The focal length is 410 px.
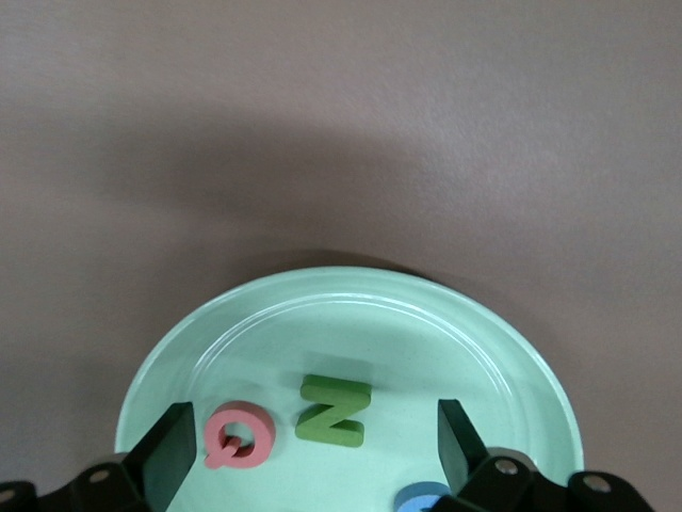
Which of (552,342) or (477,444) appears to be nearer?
(477,444)

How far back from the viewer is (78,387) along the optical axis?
7.78 inches

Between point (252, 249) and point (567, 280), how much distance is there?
135 mm

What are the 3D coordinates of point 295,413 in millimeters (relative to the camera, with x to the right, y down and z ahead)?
(-22, 73, 193)

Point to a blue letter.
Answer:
(425, 497)

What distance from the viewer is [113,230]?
0.583ft

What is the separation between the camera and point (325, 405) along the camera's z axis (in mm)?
188

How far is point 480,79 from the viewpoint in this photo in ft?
0.516

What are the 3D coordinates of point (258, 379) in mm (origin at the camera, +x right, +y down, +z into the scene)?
(-39, 56, 189)

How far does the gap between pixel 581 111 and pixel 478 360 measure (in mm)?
108

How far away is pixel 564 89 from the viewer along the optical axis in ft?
0.514

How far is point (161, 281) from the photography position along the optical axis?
0.182m

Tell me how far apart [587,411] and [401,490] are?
95mm

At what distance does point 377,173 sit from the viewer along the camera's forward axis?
0.167m

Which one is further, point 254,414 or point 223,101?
point 254,414

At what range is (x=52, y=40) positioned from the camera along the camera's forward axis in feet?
0.525

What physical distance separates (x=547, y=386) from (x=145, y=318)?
174 mm
